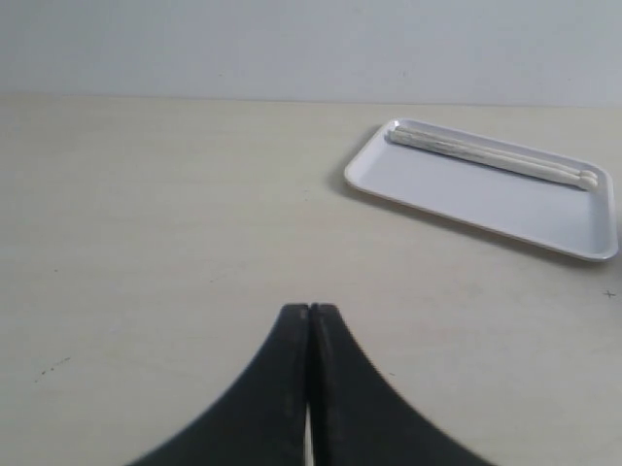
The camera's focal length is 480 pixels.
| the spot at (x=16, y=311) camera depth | 33.5 cm. |
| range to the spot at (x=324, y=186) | 49.2 cm. |
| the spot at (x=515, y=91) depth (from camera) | 70.0 cm. |
